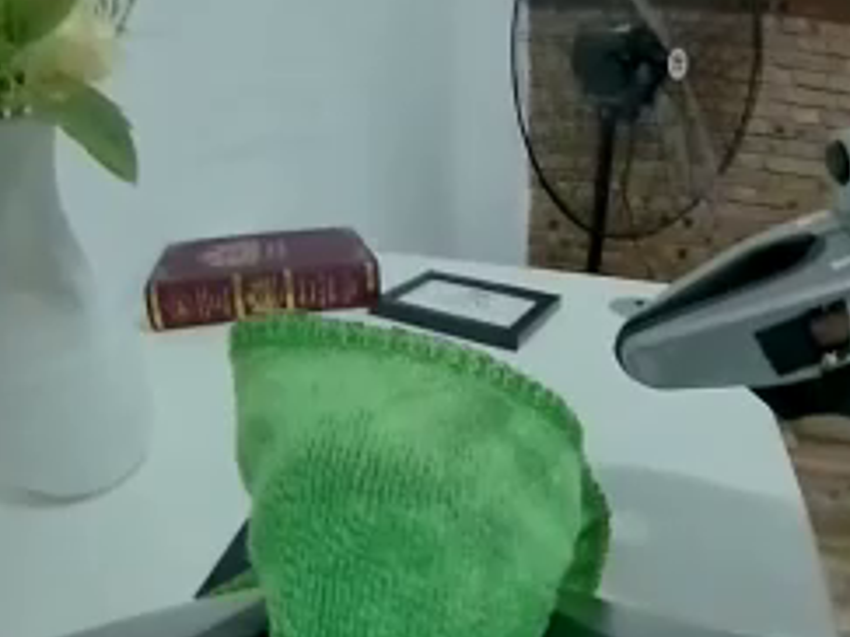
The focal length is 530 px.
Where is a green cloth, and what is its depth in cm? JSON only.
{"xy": [428, 502], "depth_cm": 7.3}
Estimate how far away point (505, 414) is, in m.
0.09
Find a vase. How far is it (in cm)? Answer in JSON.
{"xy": [54, 404], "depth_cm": 24.3}
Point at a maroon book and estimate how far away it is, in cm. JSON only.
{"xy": [264, 271], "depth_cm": 48.3}
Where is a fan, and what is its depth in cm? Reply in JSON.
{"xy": [638, 43], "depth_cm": 94.7}
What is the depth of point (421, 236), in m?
1.37
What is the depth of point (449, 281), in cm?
54.6
